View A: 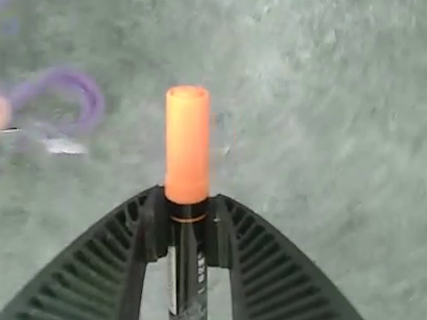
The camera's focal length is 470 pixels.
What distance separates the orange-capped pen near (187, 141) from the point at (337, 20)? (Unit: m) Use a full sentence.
Measured in 3D, the distance from the orange-capped pen near (187, 141) to the point at (337, 20) is 0.152 m.
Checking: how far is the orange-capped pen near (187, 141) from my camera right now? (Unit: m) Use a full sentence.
From the viewpoint of this photo, the orange-capped pen near (187, 141) is 0.123 m away.
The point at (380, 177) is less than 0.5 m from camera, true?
Yes
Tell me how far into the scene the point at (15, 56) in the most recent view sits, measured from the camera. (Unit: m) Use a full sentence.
The point at (15, 56) in the most recent view has a depth from the camera of 0.241 m.
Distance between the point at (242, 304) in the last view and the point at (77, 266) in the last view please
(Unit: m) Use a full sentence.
The distance of the point at (242, 304) in the last view from the point at (77, 266) in the last view is about 0.035 m.
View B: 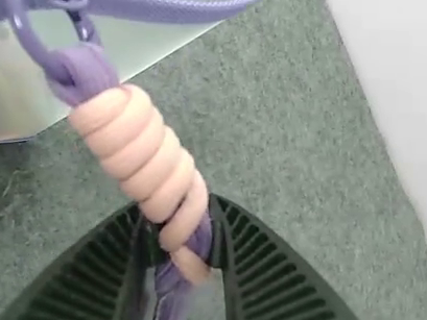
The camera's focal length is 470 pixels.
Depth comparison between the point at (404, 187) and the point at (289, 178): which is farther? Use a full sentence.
Of the point at (404, 187) and the point at (289, 178), the more distant from the viewpoint is the point at (404, 187).
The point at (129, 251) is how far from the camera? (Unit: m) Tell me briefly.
The point at (129, 251) sits 0.102 m from the camera.
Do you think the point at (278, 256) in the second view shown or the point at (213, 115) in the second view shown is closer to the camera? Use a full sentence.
Between the point at (213, 115) in the second view shown and the point at (278, 256) in the second view shown, the nearer to the camera turns out to be the point at (278, 256) in the second view shown.
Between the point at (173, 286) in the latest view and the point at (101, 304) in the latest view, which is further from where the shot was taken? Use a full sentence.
Comparing the point at (173, 286) in the latest view and the point at (101, 304) in the latest view, the more distant object is the point at (173, 286) in the latest view.
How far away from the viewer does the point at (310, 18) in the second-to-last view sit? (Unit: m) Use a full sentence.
Measured from the camera, the point at (310, 18) in the second-to-last view is 0.239 m away.
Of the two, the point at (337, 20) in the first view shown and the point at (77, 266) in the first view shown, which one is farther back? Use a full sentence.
Comparing the point at (337, 20) in the first view shown with the point at (77, 266) in the first view shown, the object at greater depth is the point at (337, 20) in the first view shown.
